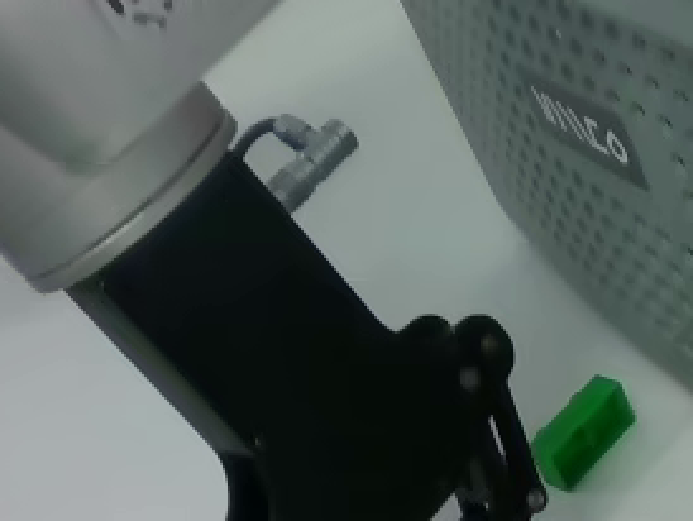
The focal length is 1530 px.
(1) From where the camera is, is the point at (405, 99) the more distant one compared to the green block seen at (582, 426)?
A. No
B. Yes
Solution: B
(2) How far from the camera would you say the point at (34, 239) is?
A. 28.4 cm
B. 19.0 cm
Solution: A
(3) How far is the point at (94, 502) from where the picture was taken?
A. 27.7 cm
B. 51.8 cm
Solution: B
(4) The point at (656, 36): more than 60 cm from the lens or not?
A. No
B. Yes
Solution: A
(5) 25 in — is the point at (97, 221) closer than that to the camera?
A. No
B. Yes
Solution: B
